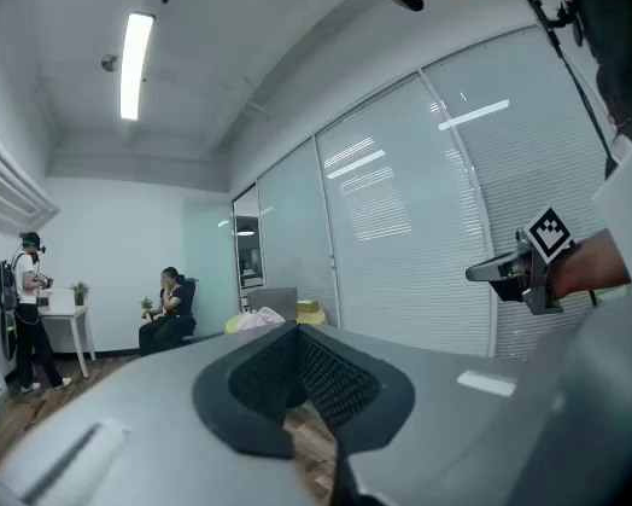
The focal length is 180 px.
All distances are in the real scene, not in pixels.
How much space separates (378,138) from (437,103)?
0.525 meters

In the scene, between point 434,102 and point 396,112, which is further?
point 396,112

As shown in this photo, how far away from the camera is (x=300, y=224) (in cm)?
189.1

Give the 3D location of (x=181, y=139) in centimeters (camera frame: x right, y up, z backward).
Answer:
(-241.9, 204.3, -240.7)

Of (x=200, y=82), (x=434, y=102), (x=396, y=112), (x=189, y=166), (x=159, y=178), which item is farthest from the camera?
(x=189, y=166)

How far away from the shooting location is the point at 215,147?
110.72 inches

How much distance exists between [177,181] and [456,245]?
3639mm

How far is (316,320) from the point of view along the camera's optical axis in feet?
4.540

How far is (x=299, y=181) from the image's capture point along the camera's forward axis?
1864 mm

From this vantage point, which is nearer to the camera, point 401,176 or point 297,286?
point 401,176

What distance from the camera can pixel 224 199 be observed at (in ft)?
9.740

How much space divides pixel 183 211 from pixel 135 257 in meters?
1.033

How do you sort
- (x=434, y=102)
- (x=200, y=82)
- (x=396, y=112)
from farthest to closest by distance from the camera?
(x=200, y=82)
(x=396, y=112)
(x=434, y=102)

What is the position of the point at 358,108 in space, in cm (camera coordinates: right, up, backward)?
(41.2, 126.8, -132.4)

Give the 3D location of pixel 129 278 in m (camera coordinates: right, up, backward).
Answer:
(-2.587, -0.429, -1.814)

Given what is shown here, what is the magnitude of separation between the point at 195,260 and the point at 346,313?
7.912 feet

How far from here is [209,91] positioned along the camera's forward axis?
1.692 m

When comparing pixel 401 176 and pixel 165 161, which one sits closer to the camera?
pixel 401 176

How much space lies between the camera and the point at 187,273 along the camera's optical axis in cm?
243.7

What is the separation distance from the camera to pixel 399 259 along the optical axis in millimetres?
1264

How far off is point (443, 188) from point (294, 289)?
132.8 centimetres

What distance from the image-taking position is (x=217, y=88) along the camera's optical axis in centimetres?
167.7

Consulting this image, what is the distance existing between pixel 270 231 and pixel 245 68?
2208 millimetres
